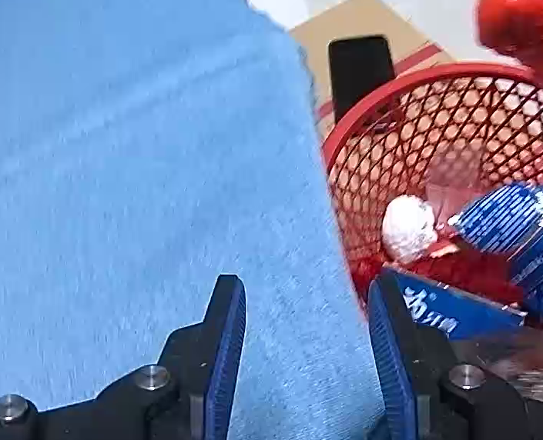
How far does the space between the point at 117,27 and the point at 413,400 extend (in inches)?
16.55

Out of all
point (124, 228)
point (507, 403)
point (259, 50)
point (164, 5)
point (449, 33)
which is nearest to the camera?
point (507, 403)

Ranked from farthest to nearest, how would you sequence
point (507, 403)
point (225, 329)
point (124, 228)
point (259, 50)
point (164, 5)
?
point (164, 5) → point (259, 50) → point (124, 228) → point (225, 329) → point (507, 403)

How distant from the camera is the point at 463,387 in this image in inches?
2.92

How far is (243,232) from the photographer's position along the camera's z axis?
0.261 m

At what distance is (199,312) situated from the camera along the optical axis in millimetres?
246

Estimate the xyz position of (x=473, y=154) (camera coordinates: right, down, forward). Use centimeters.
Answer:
(17.1, -5.4, 37.4)

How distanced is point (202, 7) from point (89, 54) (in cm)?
11.2

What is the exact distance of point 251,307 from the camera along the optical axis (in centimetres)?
23.9

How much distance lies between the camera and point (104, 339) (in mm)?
254

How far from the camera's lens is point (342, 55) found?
0.532 meters

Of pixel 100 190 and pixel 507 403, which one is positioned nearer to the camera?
pixel 507 403

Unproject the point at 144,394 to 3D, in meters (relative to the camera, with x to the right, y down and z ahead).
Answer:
(-0.022, 0.031, 0.077)

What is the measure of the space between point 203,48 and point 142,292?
19.5cm

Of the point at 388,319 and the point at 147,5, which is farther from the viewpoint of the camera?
the point at 147,5

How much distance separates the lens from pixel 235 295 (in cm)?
10.9

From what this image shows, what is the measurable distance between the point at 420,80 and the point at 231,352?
11.16 inches

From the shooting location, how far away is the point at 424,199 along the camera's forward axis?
385 mm

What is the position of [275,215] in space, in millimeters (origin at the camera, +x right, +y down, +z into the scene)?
(2, -3, 261)

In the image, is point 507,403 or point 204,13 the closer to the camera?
point 507,403

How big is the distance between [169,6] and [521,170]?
34.6cm

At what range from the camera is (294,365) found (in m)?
0.219

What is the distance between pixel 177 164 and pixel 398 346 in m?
0.235
